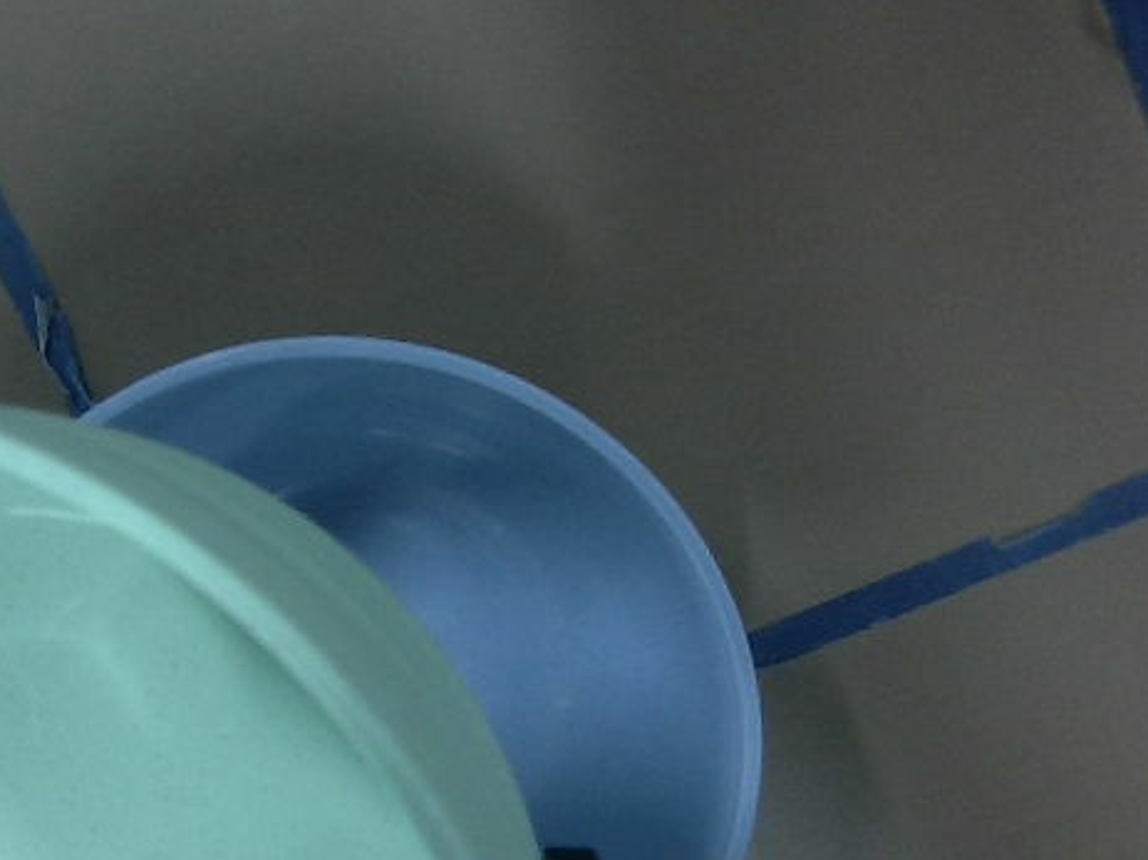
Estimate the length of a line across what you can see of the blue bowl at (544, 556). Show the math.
Physical size ≈ 11.8 cm
Opposite edges: (264, 342), (750, 823)
Size in the image = √((750 − 264)² + (823 − 342)²) = 684 px
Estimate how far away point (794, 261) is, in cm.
25.0
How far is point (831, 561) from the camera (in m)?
0.262
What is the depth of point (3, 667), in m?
0.194
